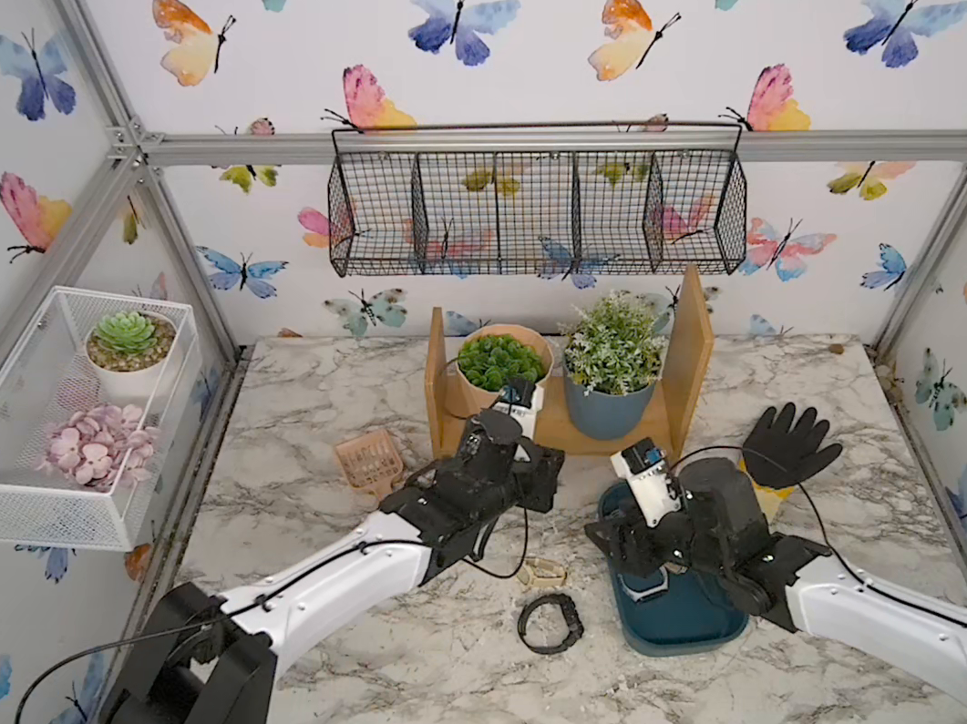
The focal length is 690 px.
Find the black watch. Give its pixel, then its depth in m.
(575, 632), 0.868 m
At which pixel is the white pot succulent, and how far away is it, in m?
(126, 351), 0.726 m
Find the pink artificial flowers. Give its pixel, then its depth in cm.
(103, 445), 63.5 cm
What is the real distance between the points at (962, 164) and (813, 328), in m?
0.34
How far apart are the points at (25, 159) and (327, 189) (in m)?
0.41
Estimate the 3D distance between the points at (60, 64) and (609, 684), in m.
1.01
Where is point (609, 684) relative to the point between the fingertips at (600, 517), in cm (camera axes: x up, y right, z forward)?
-21.1, 1.2, 0.9
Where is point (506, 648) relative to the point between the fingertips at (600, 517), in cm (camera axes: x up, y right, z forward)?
-17.6, -11.8, 3.7
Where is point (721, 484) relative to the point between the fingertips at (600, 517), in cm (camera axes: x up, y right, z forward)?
6.1, 9.4, -19.7
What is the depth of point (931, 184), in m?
1.02
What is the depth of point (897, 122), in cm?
94.8
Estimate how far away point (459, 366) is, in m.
0.94
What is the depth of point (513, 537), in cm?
99.3
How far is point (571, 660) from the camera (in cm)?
88.0
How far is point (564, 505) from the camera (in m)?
1.02
